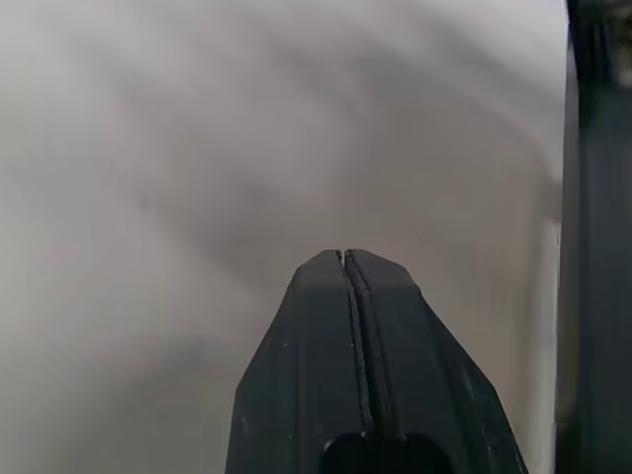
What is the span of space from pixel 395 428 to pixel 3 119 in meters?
0.112

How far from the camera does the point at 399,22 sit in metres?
0.233

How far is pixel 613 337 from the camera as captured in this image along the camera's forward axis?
90mm

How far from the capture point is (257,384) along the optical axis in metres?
0.065

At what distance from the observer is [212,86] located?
157 millimetres

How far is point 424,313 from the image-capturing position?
0.235 feet

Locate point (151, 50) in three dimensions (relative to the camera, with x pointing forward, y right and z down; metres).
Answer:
(0.154, -0.047, -0.054)

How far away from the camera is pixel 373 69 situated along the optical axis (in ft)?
0.659

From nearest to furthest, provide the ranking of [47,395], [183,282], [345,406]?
1. [345,406]
2. [47,395]
3. [183,282]

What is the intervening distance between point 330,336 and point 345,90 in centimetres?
13.4

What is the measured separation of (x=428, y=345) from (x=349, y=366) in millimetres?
10

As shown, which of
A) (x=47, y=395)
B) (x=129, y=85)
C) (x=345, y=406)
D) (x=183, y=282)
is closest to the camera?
(x=345, y=406)

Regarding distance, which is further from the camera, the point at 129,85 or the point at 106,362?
the point at 129,85

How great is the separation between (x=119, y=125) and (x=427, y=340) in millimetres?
100

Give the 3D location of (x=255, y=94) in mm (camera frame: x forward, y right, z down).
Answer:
(164, -18, -43)

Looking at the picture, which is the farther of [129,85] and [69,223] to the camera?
[129,85]

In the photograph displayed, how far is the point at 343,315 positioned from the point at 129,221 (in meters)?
0.069

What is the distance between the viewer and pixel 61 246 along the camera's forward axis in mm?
111

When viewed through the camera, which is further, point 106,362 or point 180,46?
point 180,46

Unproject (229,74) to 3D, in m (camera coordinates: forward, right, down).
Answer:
(0.164, -0.026, -0.049)

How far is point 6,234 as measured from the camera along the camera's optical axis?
108 millimetres

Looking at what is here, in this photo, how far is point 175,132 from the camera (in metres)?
0.141
